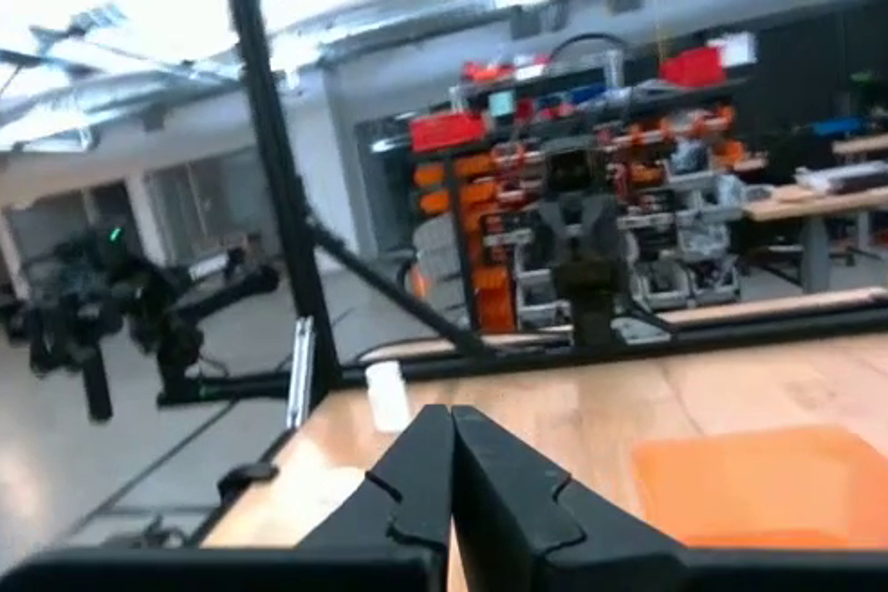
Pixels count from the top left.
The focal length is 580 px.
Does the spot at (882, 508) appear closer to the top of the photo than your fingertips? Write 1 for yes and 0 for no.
0.

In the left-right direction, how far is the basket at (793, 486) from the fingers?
That's 23.9 centimetres to the right.

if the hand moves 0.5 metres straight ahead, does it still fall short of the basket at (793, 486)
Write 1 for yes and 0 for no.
0

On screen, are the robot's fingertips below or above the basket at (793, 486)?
The robot's fingertips appear above the basket at (793, 486) in the photo.

